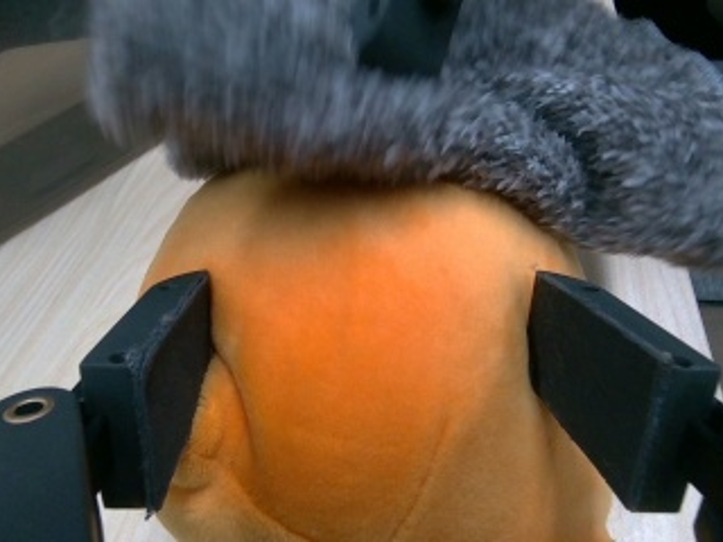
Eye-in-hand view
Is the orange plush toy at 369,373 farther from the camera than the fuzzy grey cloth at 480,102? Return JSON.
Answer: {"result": false}
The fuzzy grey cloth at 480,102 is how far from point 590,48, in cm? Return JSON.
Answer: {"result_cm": 4.8}
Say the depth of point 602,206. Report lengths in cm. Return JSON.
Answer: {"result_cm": 11.8}
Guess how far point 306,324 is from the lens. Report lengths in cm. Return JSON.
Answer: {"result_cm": 8.5}
